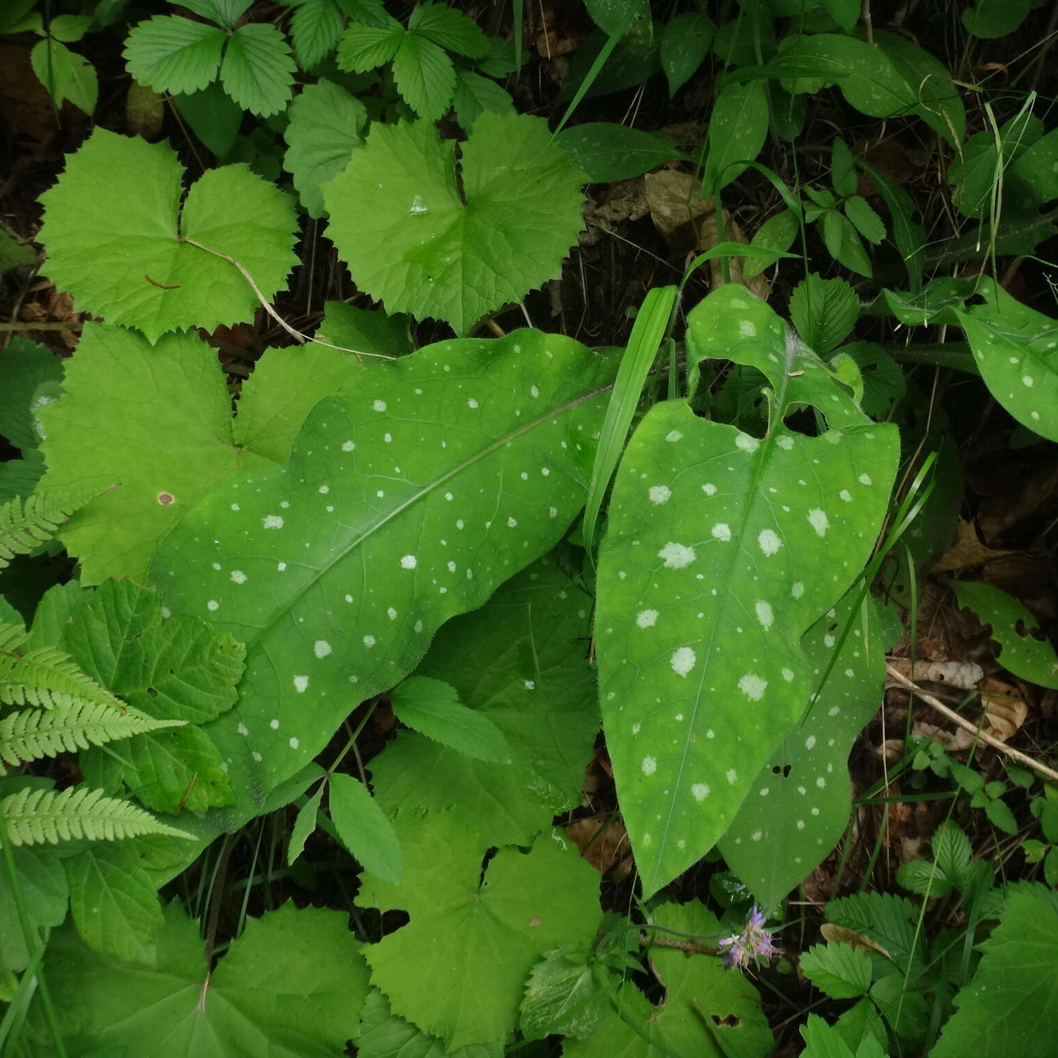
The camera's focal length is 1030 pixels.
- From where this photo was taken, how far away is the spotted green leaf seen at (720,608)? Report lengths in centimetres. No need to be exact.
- 39 cm
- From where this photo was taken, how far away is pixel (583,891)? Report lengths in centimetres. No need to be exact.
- 53 cm
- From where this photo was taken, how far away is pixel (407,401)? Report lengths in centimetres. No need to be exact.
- 46 cm
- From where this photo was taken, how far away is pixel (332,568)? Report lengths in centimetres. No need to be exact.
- 43 cm
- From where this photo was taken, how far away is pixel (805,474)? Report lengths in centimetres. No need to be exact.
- 42 cm
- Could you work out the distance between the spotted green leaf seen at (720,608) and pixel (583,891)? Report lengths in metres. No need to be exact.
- 0.22 m
